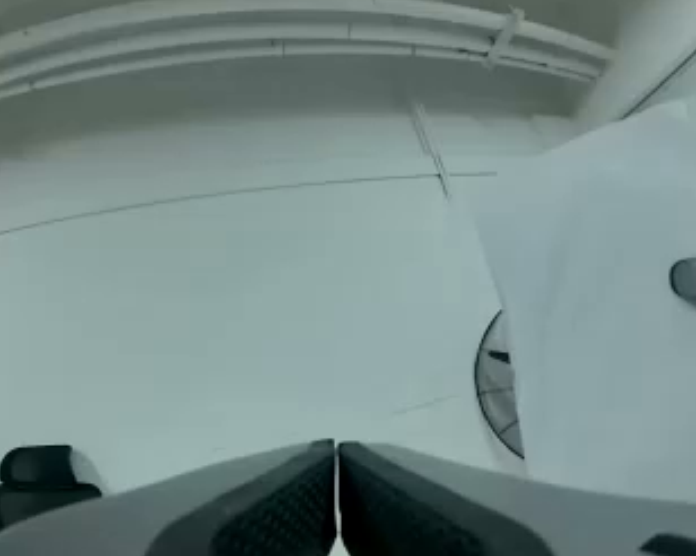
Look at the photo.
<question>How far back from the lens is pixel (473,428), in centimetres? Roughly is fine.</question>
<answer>142cm.</answer>
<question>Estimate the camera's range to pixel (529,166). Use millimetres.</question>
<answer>Pixel (529,166) sits about 271mm away.</answer>
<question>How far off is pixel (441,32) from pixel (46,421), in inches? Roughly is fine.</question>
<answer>Straight line: 105in.</answer>
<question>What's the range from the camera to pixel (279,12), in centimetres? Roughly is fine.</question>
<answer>About 132cm.</answer>
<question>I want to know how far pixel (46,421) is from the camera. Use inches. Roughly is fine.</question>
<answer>I'd estimate 44in.</answer>
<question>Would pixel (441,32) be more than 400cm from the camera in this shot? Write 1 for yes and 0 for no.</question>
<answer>0</answer>
